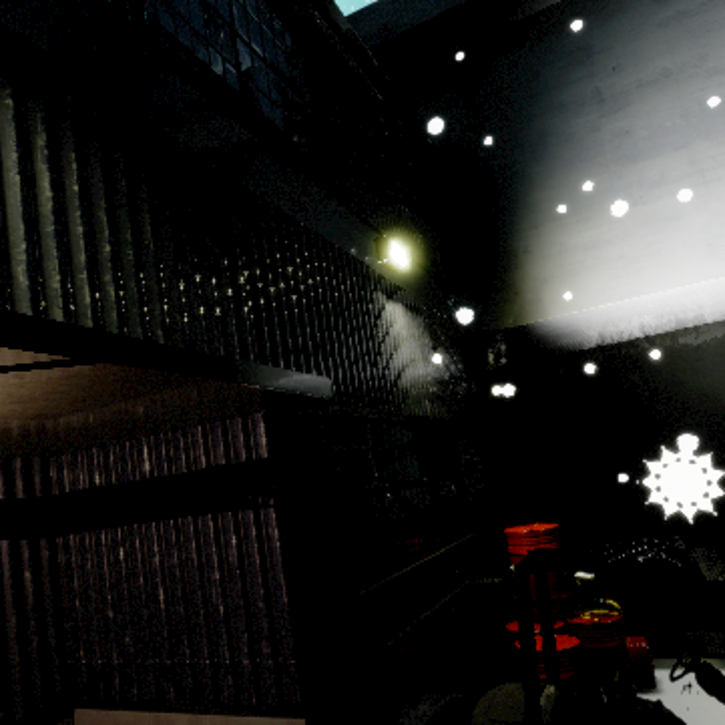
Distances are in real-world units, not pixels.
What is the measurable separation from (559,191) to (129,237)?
29.2 feet

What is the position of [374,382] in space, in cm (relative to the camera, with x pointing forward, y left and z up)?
(611, -8, -22)

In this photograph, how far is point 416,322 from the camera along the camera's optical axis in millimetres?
7876

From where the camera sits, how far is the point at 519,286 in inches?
427

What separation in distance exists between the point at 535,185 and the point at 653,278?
2357 mm

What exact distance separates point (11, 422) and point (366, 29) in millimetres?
10291

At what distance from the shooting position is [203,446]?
4.25 metres

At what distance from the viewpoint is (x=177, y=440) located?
14.2 feet

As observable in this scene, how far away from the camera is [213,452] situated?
13.8ft

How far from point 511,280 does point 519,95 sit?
3041 millimetres

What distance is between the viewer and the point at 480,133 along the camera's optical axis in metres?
11.4

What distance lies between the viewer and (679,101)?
10.3m

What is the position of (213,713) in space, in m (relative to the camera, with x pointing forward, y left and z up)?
(3.98, 0.99, -2.33)

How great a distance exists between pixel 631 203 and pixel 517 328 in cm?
242

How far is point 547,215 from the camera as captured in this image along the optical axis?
10838 mm

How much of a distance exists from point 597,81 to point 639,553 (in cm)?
854

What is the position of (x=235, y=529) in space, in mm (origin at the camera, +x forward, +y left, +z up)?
(4079, 847, -1109)
